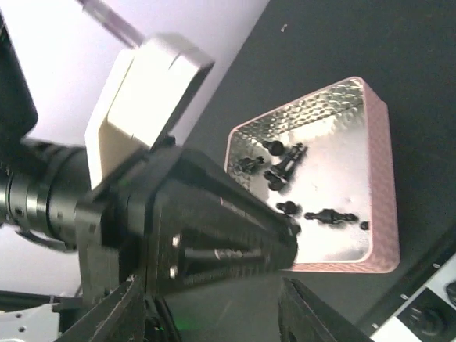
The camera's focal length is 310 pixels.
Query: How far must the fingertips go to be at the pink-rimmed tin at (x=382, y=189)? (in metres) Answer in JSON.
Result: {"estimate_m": 0.214}
